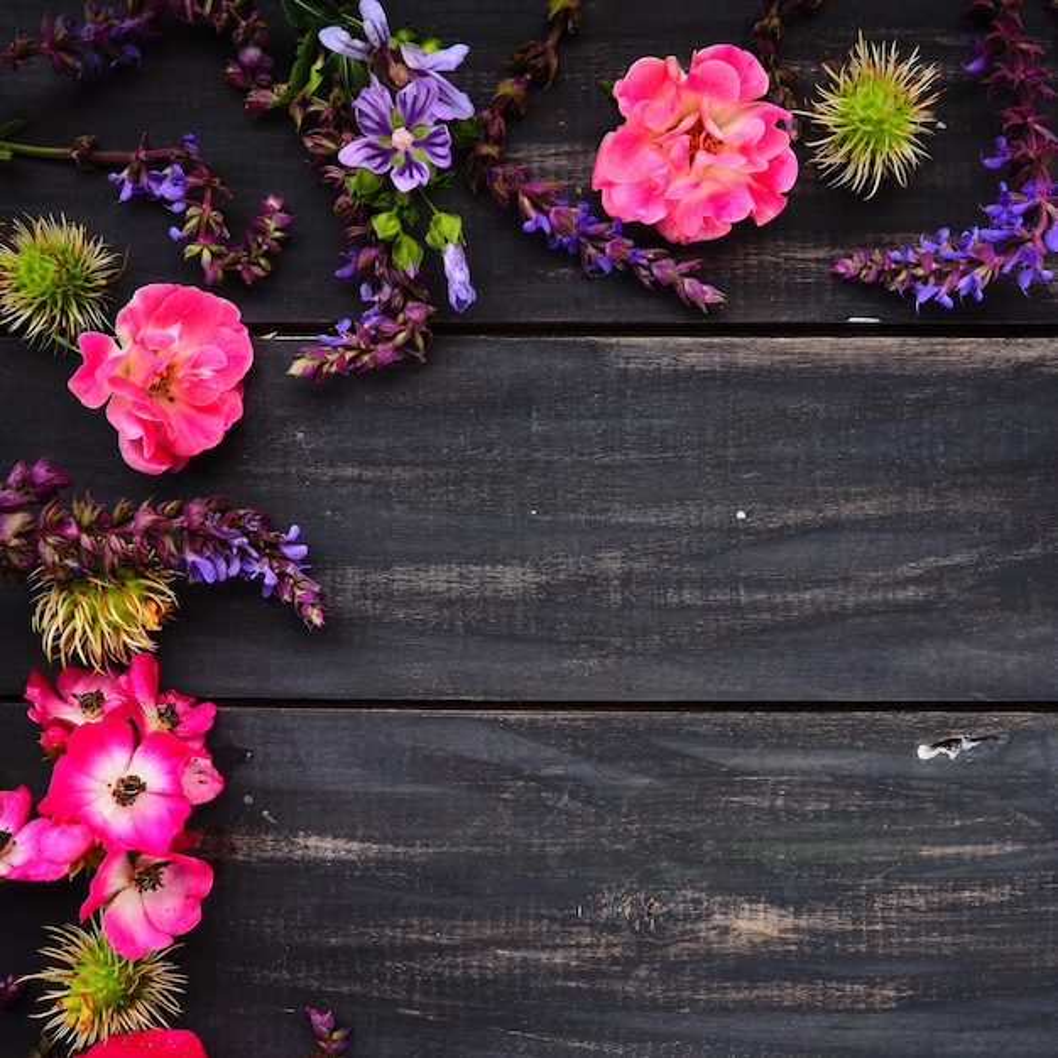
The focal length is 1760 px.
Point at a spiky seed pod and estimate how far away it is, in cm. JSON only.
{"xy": [872, 117], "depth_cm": 48.2}
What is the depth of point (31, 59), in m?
0.505
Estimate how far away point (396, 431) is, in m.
0.505
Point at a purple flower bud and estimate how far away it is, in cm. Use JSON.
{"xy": [458, 278], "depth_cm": 48.4}
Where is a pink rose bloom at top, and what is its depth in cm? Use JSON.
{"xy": [695, 146], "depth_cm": 48.6}
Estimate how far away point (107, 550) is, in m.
0.480
